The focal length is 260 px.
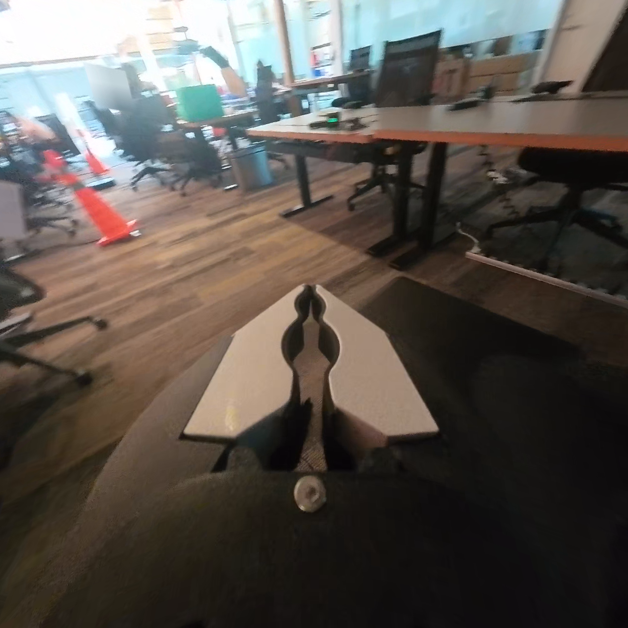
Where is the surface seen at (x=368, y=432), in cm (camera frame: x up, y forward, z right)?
(-3.0, 6.6, 1.4)

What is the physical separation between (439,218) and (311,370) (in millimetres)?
1525

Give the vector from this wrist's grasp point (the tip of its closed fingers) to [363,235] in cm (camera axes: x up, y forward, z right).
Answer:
(55.1, 174.5, 35.4)

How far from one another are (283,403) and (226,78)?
4.24 meters

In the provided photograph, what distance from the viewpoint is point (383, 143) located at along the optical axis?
1.30m

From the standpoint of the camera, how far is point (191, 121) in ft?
8.80

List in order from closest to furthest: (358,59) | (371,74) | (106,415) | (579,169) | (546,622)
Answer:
(546,622), (106,415), (579,169), (371,74), (358,59)

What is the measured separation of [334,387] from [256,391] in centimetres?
2.2

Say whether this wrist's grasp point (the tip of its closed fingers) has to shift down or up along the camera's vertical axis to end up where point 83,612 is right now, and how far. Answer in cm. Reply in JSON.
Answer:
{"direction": "down", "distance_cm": 5.8}

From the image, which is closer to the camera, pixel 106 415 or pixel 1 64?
pixel 106 415

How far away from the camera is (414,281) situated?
138.2 cm

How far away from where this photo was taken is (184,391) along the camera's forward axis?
7.5cm

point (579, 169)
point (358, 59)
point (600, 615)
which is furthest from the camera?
point (358, 59)

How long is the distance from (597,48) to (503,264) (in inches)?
163.56

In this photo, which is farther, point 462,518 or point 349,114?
point 349,114

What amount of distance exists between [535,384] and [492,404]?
68 millimetres

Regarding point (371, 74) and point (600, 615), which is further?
point (371, 74)

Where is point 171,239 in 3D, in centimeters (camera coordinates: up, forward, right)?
(66.5, 234.5, -127.1)

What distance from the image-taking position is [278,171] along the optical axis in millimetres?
3541

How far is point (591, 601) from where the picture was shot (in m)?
0.20

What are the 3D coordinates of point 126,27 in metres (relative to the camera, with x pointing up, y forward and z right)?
(4.600, 4.232, -3.019)

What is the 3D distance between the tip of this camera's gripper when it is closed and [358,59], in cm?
545.5

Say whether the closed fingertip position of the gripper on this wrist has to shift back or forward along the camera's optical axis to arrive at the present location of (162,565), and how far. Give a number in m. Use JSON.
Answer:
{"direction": "back", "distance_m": 0.111}

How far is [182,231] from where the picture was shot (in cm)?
244.8

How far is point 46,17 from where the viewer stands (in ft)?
11.78

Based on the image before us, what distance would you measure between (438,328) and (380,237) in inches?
36.71

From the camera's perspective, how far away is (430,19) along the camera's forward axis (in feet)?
13.32
